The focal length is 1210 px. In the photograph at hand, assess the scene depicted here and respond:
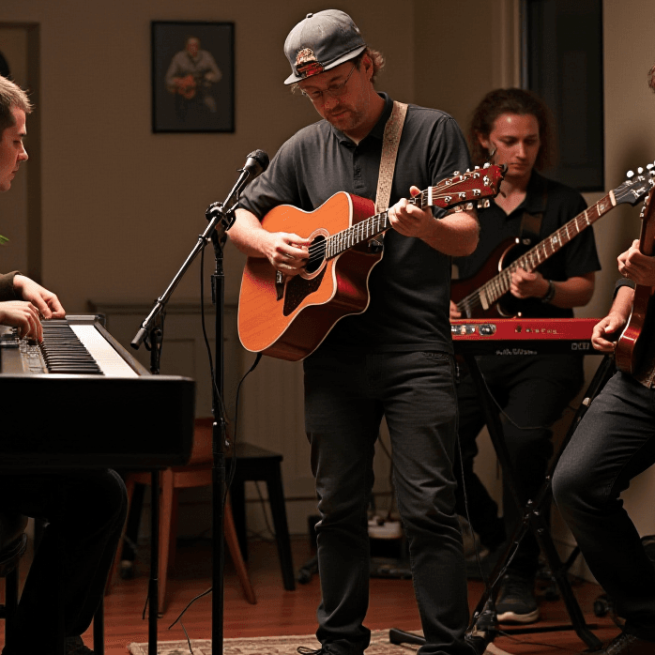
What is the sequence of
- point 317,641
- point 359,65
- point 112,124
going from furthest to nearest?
1. point 112,124
2. point 317,641
3. point 359,65

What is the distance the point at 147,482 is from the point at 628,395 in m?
2.18

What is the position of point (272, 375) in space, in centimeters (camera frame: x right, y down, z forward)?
(-25, 22, 554)

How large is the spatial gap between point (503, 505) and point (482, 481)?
0.81 metres

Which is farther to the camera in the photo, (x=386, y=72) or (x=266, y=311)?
(x=386, y=72)

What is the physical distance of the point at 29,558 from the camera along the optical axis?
496cm

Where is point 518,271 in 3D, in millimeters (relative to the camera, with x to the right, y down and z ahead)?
(621, -182, 3932)

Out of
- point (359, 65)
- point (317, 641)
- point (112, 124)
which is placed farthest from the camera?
point (112, 124)

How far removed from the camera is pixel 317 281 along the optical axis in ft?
9.47

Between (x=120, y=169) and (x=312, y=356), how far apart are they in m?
2.69

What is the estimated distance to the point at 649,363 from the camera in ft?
9.61

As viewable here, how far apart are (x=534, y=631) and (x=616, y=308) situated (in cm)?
106

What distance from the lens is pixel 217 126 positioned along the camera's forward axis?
18.0 feet

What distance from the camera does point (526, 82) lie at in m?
5.04

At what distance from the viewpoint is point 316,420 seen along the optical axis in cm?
297

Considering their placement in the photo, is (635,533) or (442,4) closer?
(635,533)

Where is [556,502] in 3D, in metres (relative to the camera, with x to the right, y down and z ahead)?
(0.58, 0.44, 3.10)

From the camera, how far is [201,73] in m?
5.46

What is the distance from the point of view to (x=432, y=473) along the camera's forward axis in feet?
9.34

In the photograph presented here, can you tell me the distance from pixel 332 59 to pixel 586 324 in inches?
44.5

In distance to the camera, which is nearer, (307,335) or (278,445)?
(307,335)

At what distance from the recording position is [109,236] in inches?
213

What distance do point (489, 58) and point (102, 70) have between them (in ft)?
5.64
